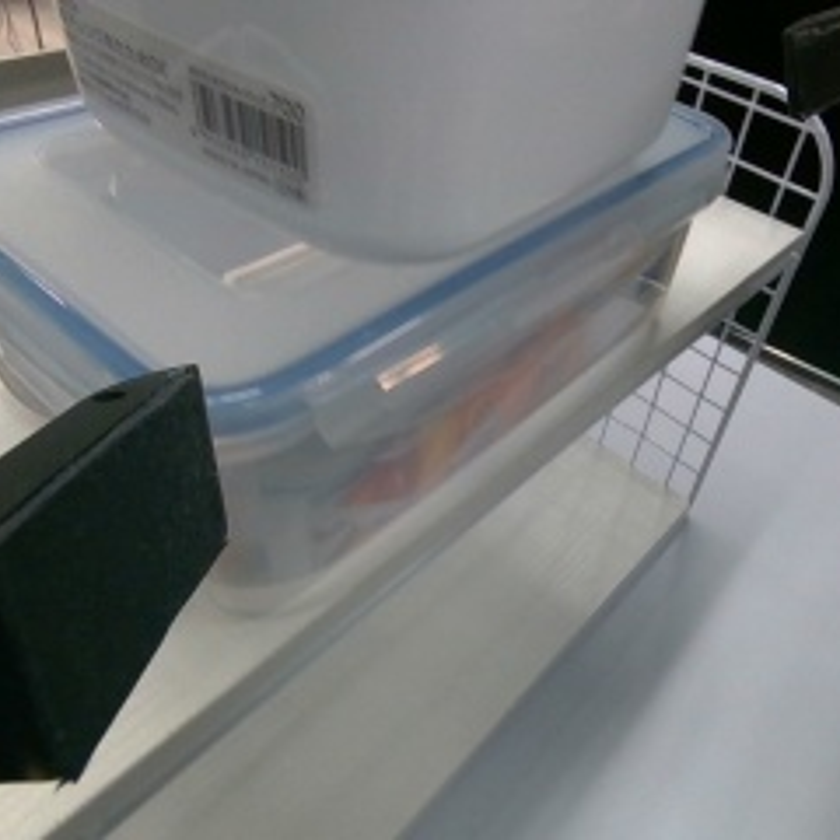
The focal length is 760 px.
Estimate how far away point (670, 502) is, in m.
0.463
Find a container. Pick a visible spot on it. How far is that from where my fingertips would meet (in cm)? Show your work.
Where the fingertips would meet: at (582, 433), depth ≈ 11.2 cm
Container: at (393, 120), depth ≈ 12.4 cm
Ahead = object depth - fingertip depth = 12.4 - 11.2 = 1.2 cm
Right of the fingertips ≈ -3.0 cm
Down from the fingertips ≈ -5.1 cm
Straight-line distance = √(ahead² + right² + down²) = √(1.2² + (-3.0)² + (-5.1)²) = 6.0 cm
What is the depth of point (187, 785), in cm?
31.1
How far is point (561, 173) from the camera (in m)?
0.167
